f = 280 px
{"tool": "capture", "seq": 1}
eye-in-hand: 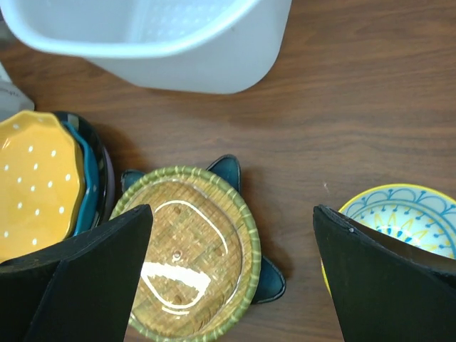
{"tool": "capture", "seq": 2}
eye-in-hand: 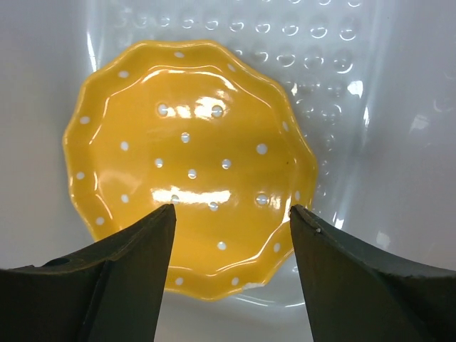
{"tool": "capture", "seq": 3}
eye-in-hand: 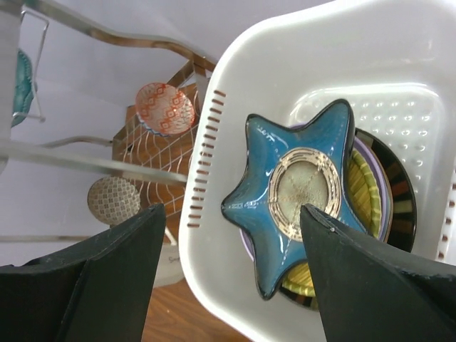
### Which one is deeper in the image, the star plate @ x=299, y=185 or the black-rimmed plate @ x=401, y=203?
The star plate

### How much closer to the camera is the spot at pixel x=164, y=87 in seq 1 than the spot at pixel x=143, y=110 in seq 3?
19 cm

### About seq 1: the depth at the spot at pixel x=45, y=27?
28 cm

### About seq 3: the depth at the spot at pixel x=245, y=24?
45 cm

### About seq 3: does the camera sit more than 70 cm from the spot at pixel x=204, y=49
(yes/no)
No

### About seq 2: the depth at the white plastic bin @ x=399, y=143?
18 cm

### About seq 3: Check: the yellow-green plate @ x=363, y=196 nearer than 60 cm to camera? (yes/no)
Yes

